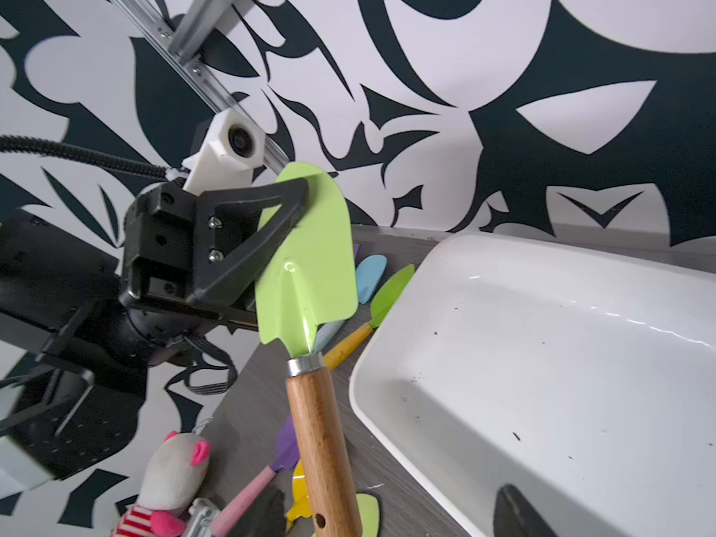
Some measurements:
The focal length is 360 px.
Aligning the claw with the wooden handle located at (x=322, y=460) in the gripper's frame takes 1.3 inches to the left and 1.8 inches down.
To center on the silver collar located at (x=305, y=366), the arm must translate left.
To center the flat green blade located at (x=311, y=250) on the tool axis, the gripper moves 1.7 inches to the left and 1.0 inches up.
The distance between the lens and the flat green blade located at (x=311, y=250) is 7.1 inches.
